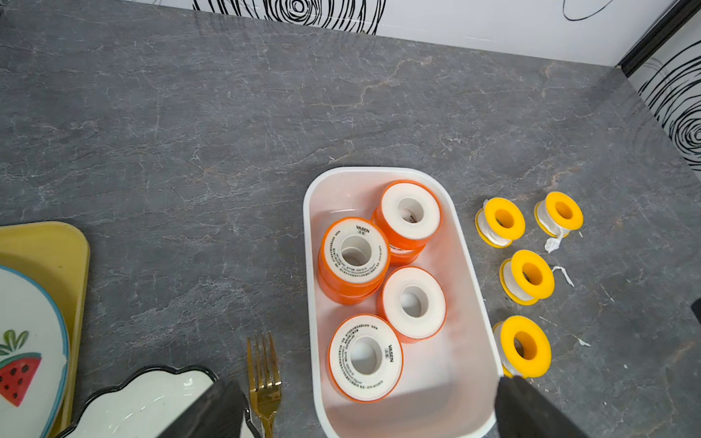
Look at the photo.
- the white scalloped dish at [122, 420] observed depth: 259 millimetres
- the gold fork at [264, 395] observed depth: 290 millimetres
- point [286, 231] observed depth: 369 millimetres
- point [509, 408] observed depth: 85 millimetres
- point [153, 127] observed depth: 398 millimetres
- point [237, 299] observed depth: 327 millimetres
